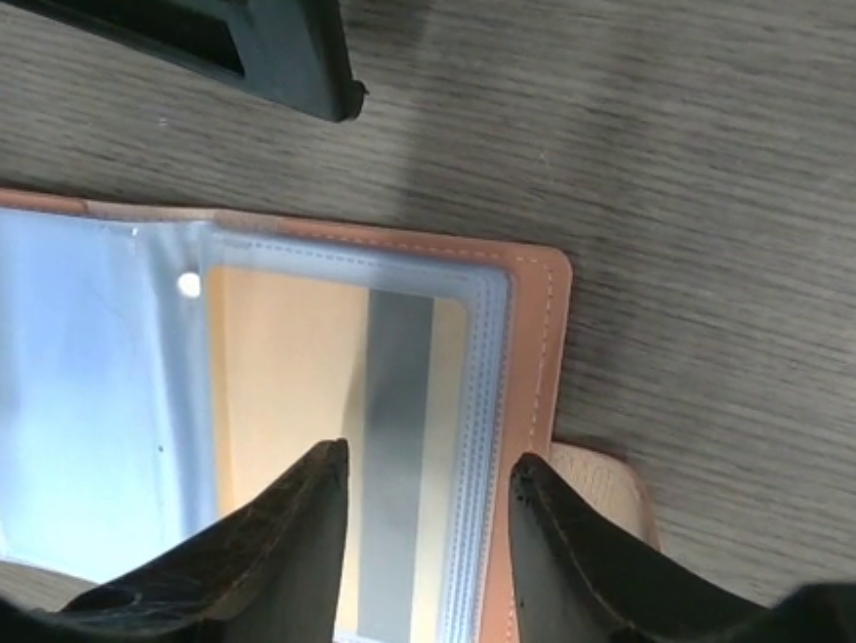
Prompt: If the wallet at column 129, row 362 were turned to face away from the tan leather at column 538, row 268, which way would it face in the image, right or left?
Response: Left

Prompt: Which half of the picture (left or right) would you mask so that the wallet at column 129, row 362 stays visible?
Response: Right

